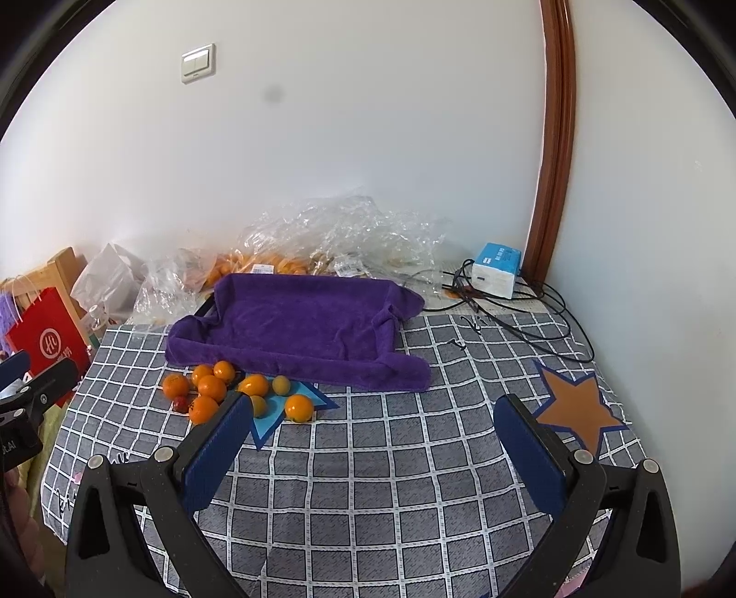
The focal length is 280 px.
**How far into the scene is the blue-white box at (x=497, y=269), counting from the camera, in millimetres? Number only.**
499

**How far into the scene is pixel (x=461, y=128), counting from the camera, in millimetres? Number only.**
487

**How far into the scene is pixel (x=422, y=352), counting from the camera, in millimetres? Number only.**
404

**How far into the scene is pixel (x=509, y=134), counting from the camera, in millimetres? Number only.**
487

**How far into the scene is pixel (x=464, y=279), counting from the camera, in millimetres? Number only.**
575

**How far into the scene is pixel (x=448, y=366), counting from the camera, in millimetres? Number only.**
376

